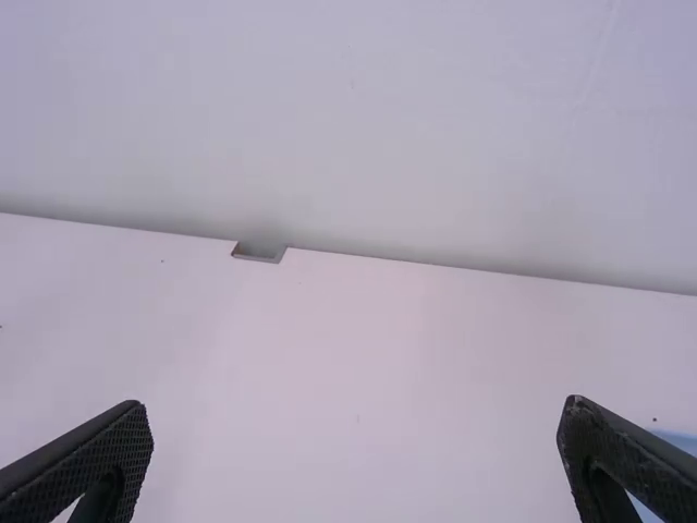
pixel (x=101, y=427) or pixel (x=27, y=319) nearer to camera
Pixel (x=101, y=427)
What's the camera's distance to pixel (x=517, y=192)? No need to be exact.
0.45 m
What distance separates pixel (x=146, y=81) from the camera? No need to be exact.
0.45 m
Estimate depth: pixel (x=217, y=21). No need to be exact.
0.40 m
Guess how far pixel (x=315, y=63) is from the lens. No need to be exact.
0.41 m
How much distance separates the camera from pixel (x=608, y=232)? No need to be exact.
0.46 m
